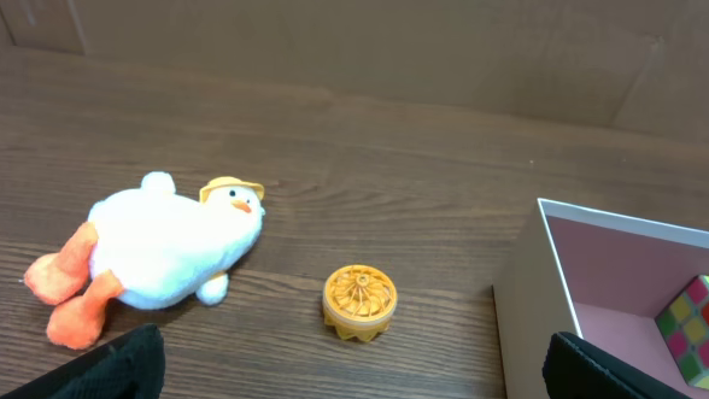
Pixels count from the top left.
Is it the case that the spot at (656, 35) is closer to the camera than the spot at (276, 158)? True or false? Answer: False.
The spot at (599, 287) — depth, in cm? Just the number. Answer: 30.1
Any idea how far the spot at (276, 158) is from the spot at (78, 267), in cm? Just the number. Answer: 23.5
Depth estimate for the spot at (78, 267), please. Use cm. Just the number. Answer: 23.1
